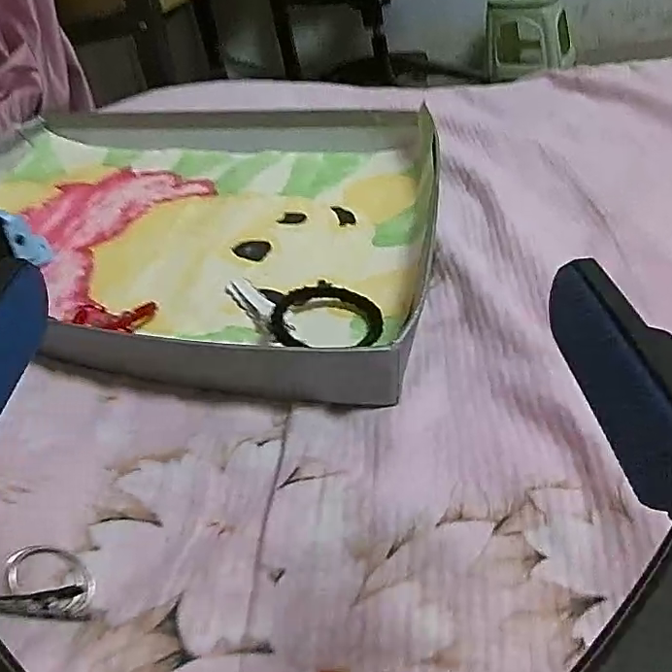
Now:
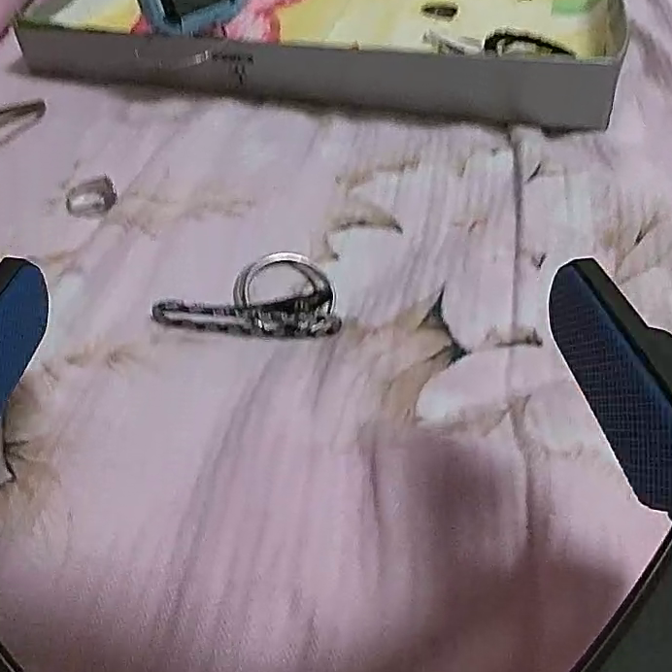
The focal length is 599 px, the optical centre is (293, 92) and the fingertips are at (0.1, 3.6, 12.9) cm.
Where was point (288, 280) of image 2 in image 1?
[50, 569]
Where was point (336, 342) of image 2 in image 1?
[86, 630]
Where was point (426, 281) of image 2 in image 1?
[168, 586]
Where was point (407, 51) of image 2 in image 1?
[179, 339]
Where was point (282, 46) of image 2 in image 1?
[66, 321]
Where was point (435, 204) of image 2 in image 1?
[194, 502]
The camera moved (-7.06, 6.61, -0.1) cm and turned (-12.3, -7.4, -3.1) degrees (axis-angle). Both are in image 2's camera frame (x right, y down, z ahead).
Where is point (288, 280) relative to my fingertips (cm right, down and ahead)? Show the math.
Same point in image 1: (50, 569)
Lens distortion: too large to triangulate
Estimated depth ≈ 19.2 cm
Right of the camera ≈ -0.1 cm
Down from the camera ≈ 6.2 cm
From the fingertips = (right, down, depth) - fingertips = (-0.1, 6.2, 19.2) - (0.1, 3.6, 12.9) = (-0.2, 2.6, 6.3) cm
Between the fingers? no
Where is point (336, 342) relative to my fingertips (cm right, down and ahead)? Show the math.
Same point in image 1: (86, 630)
Lens distortion: too large to triangulate
Estimated depth ≈ 16.7 cm
Right of the camera ≈ 1.3 cm
Down from the camera ≈ 7.4 cm
From the fingertips = (right, down, depth) - fingertips = (1.3, 7.4, 16.7) - (0.1, 3.6, 12.9) = (1.2, 3.8, 3.8) cm
Between the fingers? no
